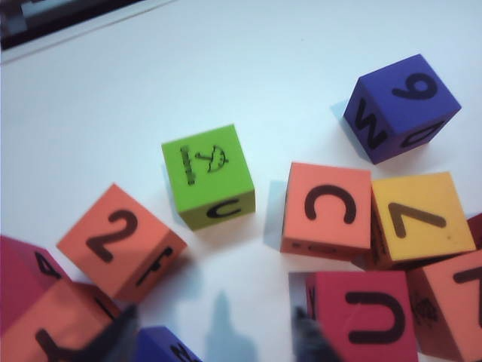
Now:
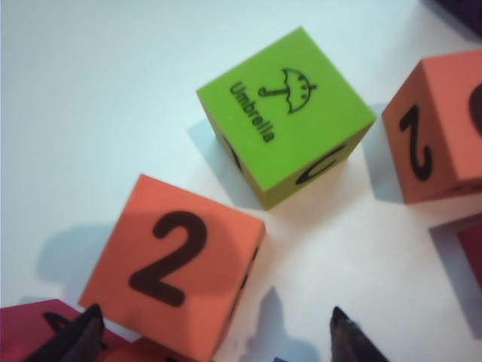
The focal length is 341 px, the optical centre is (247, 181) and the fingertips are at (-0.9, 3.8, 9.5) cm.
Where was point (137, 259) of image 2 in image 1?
[94, 231]
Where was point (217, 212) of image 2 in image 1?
[146, 217]
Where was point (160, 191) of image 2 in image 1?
[120, 196]
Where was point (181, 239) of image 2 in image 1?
[121, 226]
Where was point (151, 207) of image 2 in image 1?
[112, 204]
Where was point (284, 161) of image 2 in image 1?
[195, 199]
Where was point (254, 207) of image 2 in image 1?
[185, 226]
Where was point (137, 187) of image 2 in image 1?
[108, 190]
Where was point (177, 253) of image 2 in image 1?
[117, 233]
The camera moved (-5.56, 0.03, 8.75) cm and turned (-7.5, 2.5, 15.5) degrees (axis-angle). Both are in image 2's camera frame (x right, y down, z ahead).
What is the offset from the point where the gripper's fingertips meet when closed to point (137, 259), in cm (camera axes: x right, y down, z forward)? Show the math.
Match in image 1: (94, 231)
Lens distortion: small
Corrected for the turn = (94, 231) rotated by (7.5, -2.5, -15.5) degrees = (92, 228)
Shift in x = 92 − 137 = -45 px
Pixels from centre = 92 − 247 = -155 px
Depth = (focal length × move right − pixels from centre × move ahead) / shift = (341 × (-5.56) − (-155) × 8.75) / (-45) = (-1895.96 − (-1356.25)) / (-45) = -539.71 / (-45) = 12.0 cm
Right of the camera = (x − centre x) × depth / focal length = (137 − 247) × 12.0 / 341 = -3.9 cm
Down from the camera = (y − centre y) × depth / focal length = (259 − 181) × 12.0 / 341 = 2.7 cm
Offset = (right, down, depth) − fingertips = (-3.9, 2.7, 12.0) − (-0.9, 3.8, 9.5) = (-3.0, -1.1, 2.5) cm
Is that point where the fingertips would close? no
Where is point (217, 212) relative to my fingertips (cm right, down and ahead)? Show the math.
Match in image 1: (146, 217)
Lens distortion: small
Corrected for the turn = (146, 217) rotated by (7.5, -2.5, -15.5) degrees = (138, 201)
Shift in x = 138 − 217 = -79 px
Pixels from centre = 138 − 247 = -109 px
Depth = (focal length × move right − pixels from centre × move ahead) / shift = (341 × (-5.56) − (-109) × 8.75) / (-79) = (-1895.96 − (-953.75)) / (-79) = -942.21 / (-79) = 11.9 cm
Right of the camera = (x − centre x) × depth / focal length = (217 − 247) × 11.9 / 341 = -1.0 cm
Down from the camera = (y − centre y) × depth / focal length = (212 − 181) × 11.9 / 341 = 1.1 cm
Offset = (right, down, depth) − fingertips = (-1.0, 1.1, 11.9) − (-0.9, 3.8, 9.5) = (-0.1, -2.7, 2.4) cm
Is that point where the fingertips would close? no
